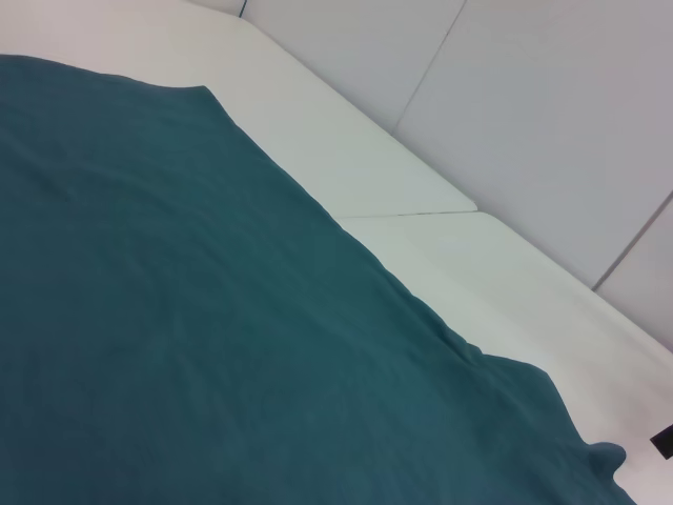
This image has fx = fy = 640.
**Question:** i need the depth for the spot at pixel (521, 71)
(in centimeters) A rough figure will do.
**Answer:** 87 centimeters

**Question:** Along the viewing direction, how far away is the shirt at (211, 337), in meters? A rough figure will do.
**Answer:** 0.40 meters

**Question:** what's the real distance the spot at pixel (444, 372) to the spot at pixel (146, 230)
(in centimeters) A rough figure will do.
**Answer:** 24 centimeters

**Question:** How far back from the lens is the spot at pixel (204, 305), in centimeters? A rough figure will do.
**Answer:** 42 centimeters

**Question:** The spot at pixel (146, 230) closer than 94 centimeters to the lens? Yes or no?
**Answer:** yes

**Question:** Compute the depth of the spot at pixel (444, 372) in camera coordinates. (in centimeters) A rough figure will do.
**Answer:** 49 centimeters

